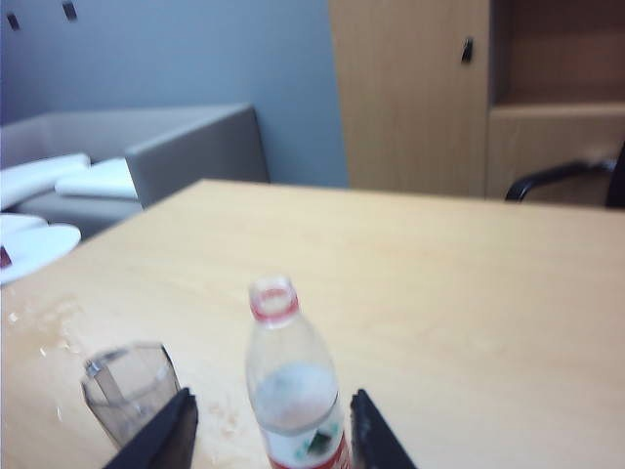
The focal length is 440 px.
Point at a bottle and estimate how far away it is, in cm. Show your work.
Location: (291, 380)
Edges: (247, 384), (333, 368)
Span in the image = √((333 - 247)² + (384 - 368)²) = 87 px
Physical span ≈ 6.0 cm
Distance = focal length × physical span / span in the image = 440 × 6.0 / 87 = 30.3 cm
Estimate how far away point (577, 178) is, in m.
1.43
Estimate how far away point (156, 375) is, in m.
0.43
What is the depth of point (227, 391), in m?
0.52
